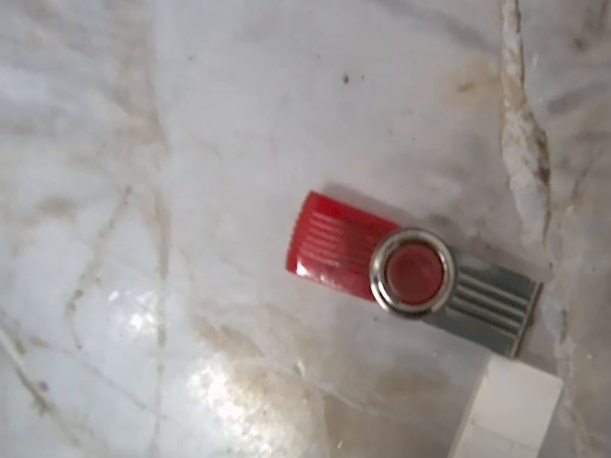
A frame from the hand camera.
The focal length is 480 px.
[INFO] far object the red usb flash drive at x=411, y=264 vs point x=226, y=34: Point x=226, y=34.
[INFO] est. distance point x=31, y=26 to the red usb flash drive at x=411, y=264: 3.8 inches.
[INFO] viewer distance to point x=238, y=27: 4.8 inches.
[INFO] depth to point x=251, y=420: 4.5 inches.
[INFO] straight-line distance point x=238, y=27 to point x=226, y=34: 0.1 inches.
